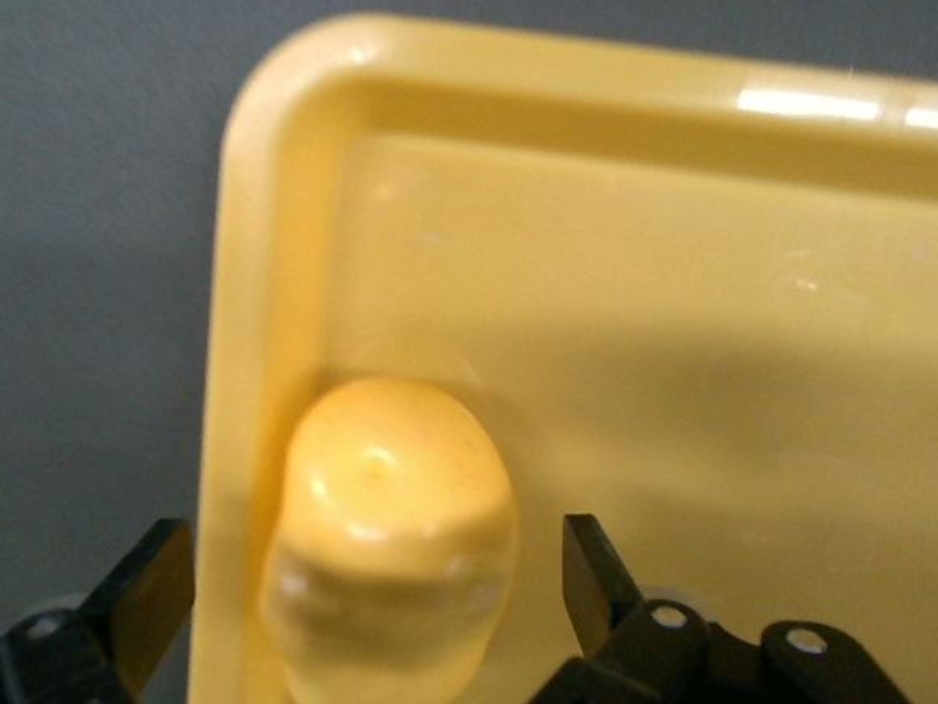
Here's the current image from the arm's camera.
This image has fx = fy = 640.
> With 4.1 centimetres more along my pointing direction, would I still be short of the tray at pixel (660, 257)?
Nope
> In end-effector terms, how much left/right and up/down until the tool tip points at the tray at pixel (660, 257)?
Correction is 7.9 centimetres to the right and 7.8 centimetres up.
